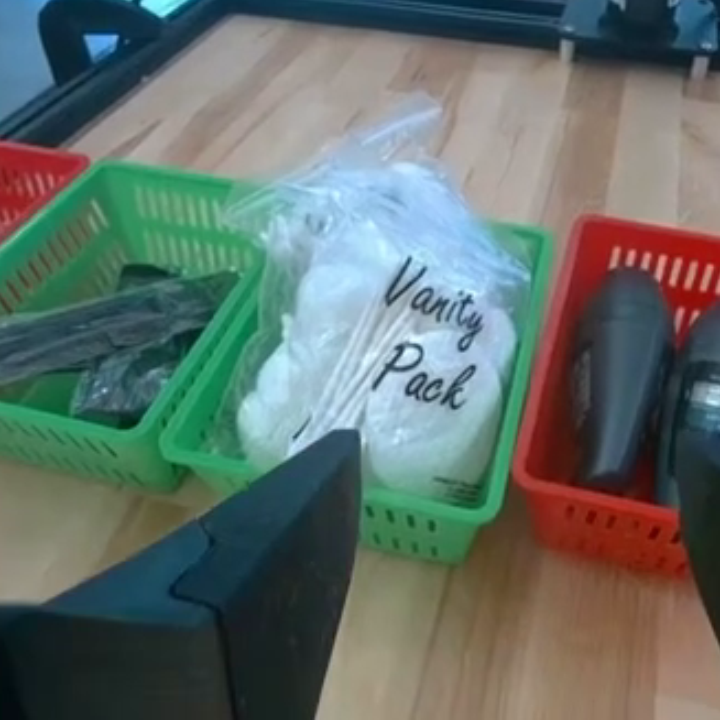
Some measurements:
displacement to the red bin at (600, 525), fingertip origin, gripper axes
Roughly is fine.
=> right: 1 inch, then down: 3 inches, then forward: 4 inches
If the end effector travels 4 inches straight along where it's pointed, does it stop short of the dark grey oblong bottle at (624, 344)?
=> yes
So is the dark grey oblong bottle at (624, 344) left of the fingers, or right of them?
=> right
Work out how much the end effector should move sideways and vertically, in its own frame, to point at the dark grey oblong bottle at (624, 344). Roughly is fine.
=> right: 2 inches, then down: 2 inches
